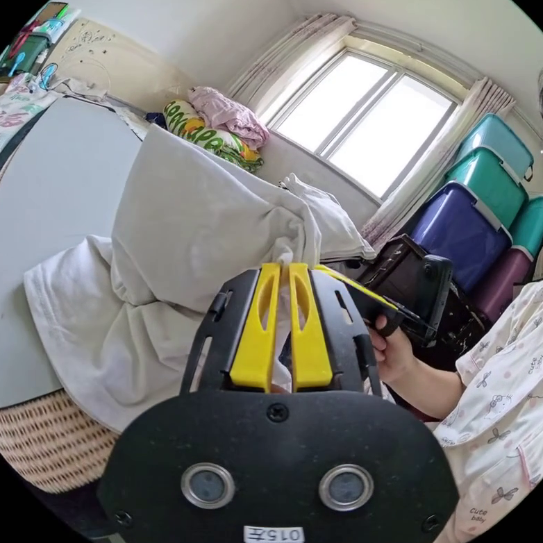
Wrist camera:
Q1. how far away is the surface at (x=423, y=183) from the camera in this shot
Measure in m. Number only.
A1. 1.10

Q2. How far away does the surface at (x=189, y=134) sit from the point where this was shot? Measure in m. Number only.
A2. 1.37

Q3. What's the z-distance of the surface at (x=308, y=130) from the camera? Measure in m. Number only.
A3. 1.90

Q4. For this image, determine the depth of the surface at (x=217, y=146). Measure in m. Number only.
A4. 1.36

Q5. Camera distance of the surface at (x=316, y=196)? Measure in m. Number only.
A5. 0.89

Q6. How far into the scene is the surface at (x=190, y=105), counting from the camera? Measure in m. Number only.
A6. 1.52

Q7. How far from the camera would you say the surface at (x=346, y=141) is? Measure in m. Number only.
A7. 1.72

